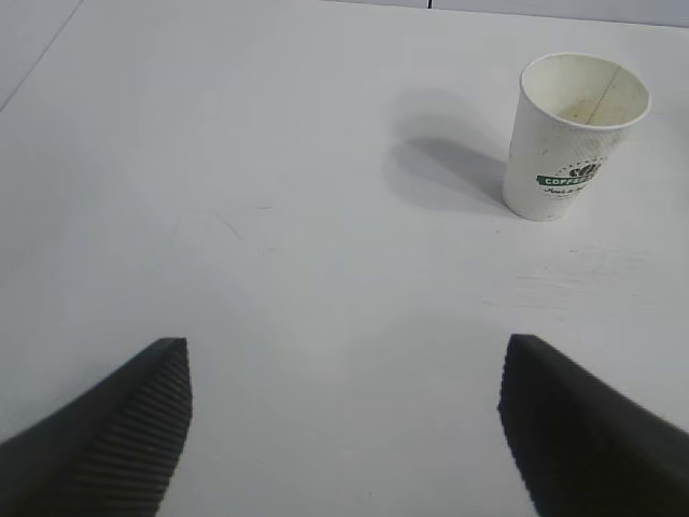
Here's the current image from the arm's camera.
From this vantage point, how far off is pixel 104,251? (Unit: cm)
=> It's 44.3 centimetres away.
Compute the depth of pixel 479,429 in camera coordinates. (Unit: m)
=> Close to 0.363 metres.
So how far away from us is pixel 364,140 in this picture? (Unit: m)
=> Around 0.525 metres.
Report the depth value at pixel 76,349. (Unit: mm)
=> 392 millimetres from the camera.
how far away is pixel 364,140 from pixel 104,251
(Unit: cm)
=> About 24.6 centimetres apart.
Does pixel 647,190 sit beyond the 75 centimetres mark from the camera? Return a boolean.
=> False
